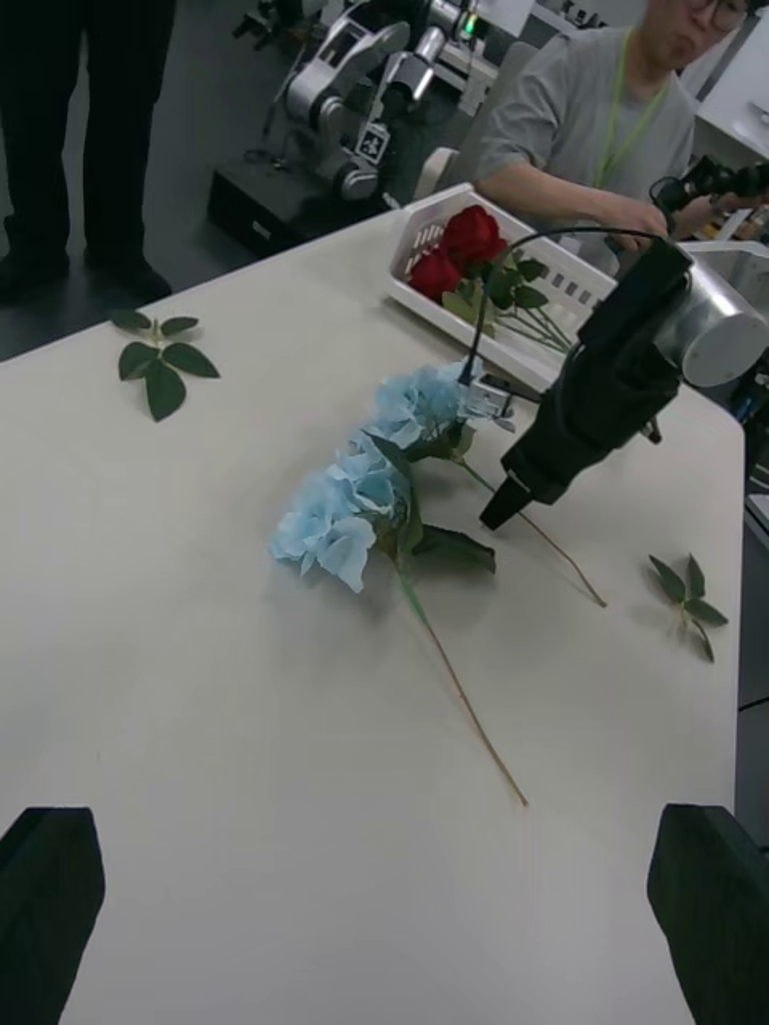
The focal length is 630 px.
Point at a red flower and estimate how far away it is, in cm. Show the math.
Location: (436, 273)
Endpoints: (416, 289), (452, 262)
Apparent size = √((452 - 416)² + (289 - 262)²) = 45 px
True size ≈ 6.2 cm
Distance from the camera = focal length × true size / apparent size = 630 × 6.2 / 45 = 86.8 cm
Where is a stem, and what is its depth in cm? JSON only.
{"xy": [415, 602], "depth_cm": 52.9}
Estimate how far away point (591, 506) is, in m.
0.733
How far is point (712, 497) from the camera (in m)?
0.862
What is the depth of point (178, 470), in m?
0.533
